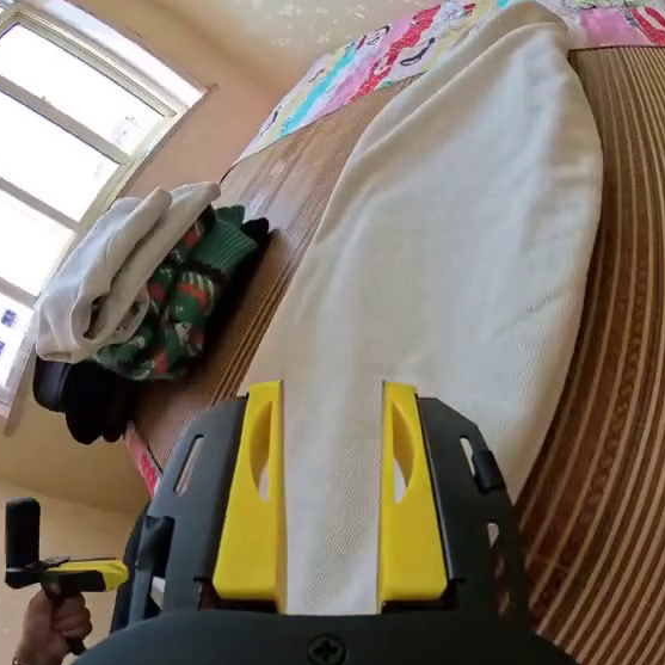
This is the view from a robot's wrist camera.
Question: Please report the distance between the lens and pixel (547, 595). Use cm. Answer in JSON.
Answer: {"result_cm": 11.4}

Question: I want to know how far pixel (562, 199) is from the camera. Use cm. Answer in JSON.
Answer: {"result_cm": 20.3}

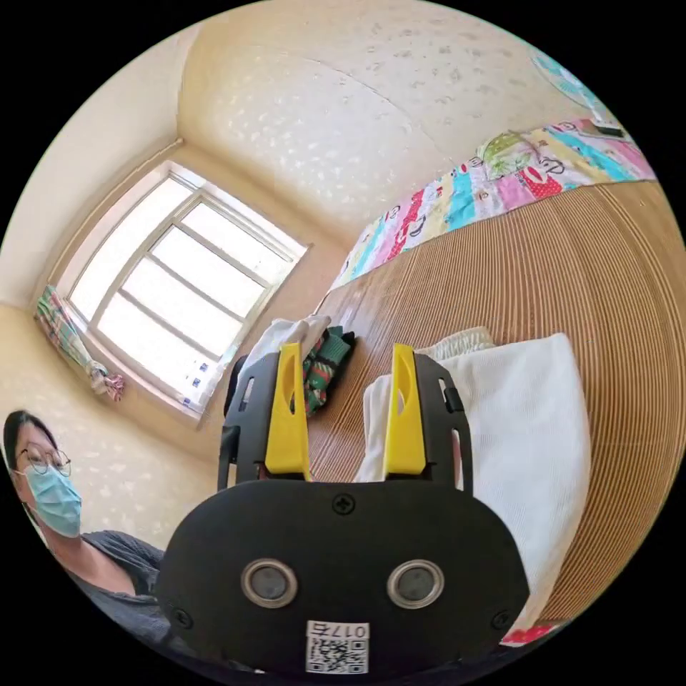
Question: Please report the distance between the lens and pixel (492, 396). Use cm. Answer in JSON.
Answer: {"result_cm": 22.3}

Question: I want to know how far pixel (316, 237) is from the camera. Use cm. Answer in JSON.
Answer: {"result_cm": 178.2}

